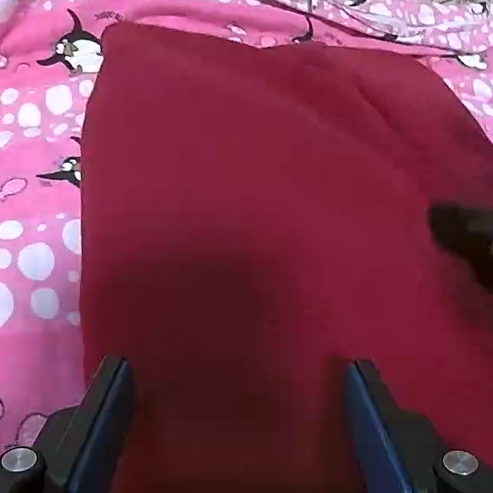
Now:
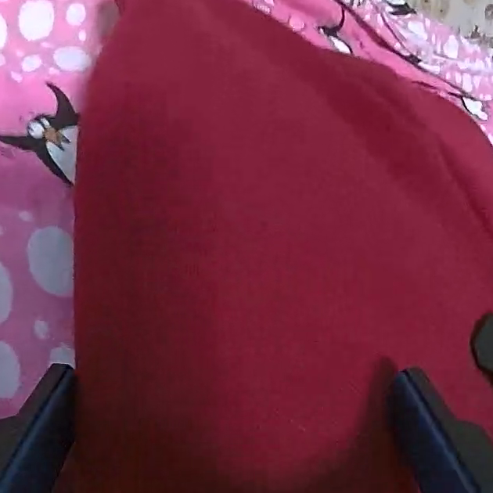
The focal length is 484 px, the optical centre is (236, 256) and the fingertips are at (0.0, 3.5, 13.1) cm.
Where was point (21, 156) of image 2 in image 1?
[57, 184]
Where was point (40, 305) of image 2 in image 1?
[72, 262]
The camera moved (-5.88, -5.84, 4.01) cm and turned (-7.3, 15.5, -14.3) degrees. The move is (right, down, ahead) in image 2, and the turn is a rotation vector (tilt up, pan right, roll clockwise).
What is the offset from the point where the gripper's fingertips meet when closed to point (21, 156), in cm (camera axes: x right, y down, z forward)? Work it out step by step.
Same point in image 1: (57, 184)
Lens distortion: large, but it mostly cancels out here
With the camera's turn undone = (57, 184) rotated by (7.3, -15.5, 14.3) degrees = (-84, 34)
Shift in y = 34 - 156 = -122 px
Pixels from centre = 34 - 256 = -222 px
Depth = (focal length · move down - pixels from centre · move ahead) / shift = (484 · (-5.84) - (-222) · 4.01) / (-122) = (-2826.56 - (-890.22)) / (-122) = -1936.34 / (-122) = 15.9 cm
Right of the camera ≈ -7.7 cm
Down from the camera ≈ -3.6 cm
Offset = (right, down, depth) - fingertips = (-7.7, -3.6, 15.9) - (0.0, 3.5, 13.1) = (-7.7, -7.1, 2.8) cm
Would closing now pinch that exact spot? no
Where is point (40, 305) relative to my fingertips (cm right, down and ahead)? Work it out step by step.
Same point in image 1: (72, 262)
Lens distortion: large, but it mostly cancels out here
With the camera's turn undone = (72, 262) rotated by (7.3, -15.5, 14.3) degrees = (-83, 131)
Shift in y = 131 - 305 = -174 px
Pixels from centre = 131 - 256 = -125 px
Depth = (focal length · move down - pixels from centre · move ahead) / shift = (484 · (-5.84) - (-125) · 4.01) / (-174) = (-2826.56 - (-501.25)) / (-174) = -2325.31 / (-174) = 13.4 cm
Right of the camera ≈ -5.8 cm
Down from the camera ≈ 1.4 cm
Offset = (right, down, depth) - fingertips = (-5.8, 1.4, 13.4) - (0.0, 3.5, 13.1) = (-5.8, -2.1, 0.3) cm
Would closing now pinch that exact spot? no
